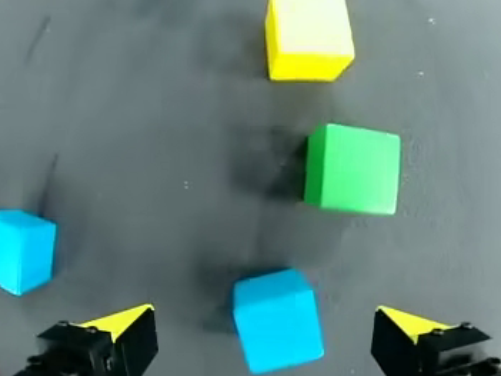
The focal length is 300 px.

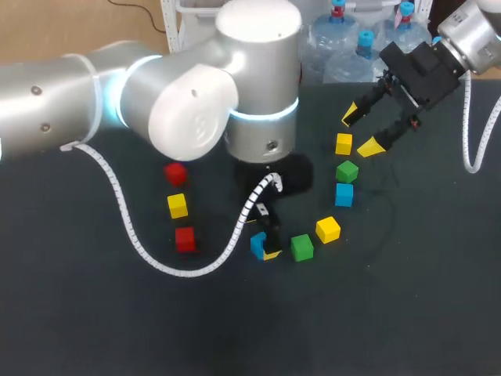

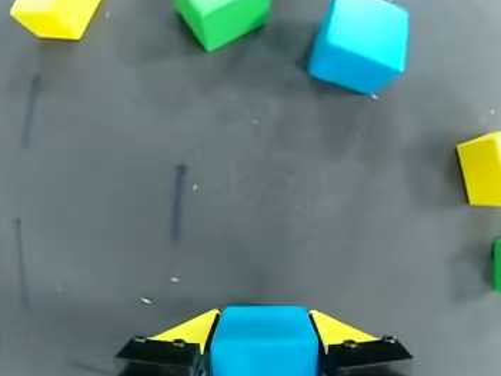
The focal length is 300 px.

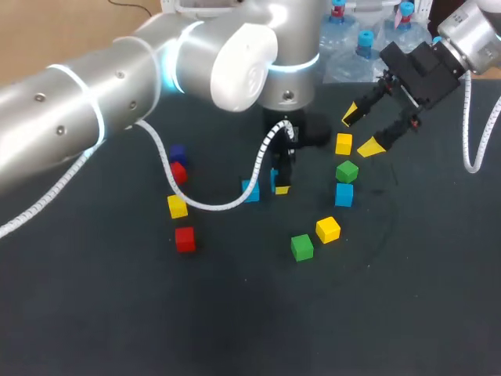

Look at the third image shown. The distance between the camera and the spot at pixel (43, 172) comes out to 11.6 centimetres.
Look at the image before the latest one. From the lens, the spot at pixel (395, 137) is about 12.1 centimetres away.
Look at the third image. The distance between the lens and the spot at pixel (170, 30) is 11.9 centimetres.
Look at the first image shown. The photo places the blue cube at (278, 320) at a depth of 10.0 centimetres.
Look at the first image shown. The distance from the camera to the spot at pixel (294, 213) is 13.2 centimetres.
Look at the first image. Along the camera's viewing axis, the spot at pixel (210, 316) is 13.1 centimetres out.
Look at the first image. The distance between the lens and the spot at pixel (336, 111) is 13.3 centimetres.
